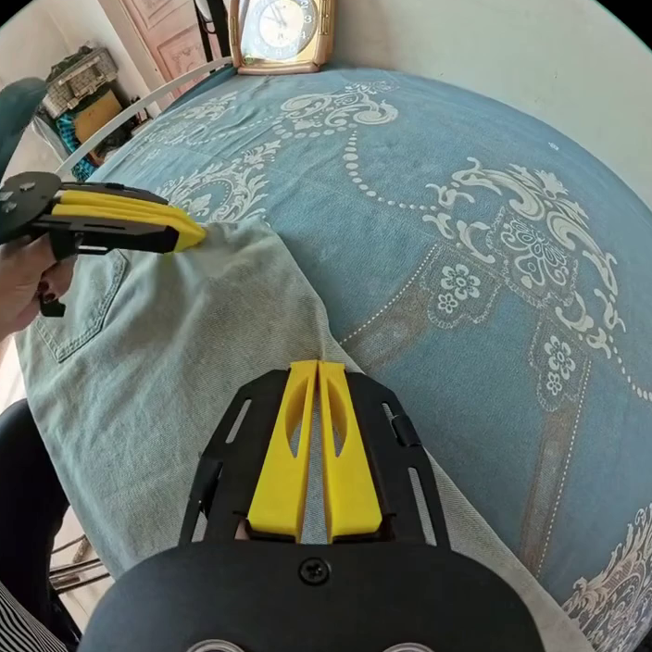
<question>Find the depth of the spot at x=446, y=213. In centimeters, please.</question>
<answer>Close to 22.3 centimeters.</answer>
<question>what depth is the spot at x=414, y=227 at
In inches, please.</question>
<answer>Estimated at 8.6 inches.</answer>
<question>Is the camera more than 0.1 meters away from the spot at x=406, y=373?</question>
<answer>Yes.</answer>
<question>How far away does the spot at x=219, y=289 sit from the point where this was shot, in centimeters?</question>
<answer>Roughly 19.3 centimeters.</answer>
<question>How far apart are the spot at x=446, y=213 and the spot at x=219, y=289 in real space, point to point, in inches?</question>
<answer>Around 8.3 inches.</answer>
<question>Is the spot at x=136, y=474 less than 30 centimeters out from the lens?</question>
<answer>Yes.</answer>
